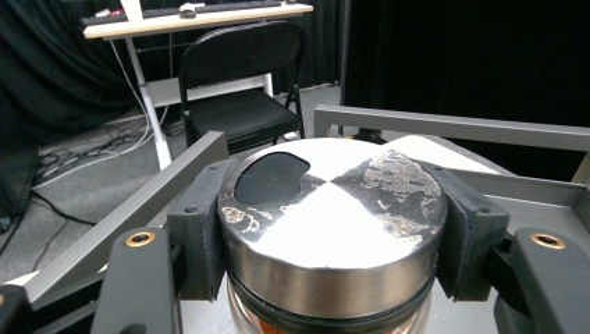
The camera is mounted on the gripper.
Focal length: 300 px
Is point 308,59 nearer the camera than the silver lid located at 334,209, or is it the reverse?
the silver lid located at 334,209
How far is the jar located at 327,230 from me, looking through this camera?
around 6.8 cm
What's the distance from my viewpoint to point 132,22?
around 141.8 cm
